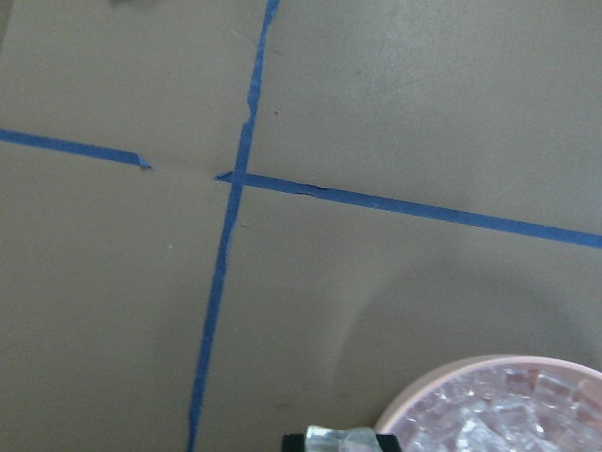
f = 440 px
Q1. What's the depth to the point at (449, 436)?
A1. about 28.8 cm

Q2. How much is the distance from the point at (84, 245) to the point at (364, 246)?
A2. about 22.9 cm

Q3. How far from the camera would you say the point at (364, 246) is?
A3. about 35.0 cm

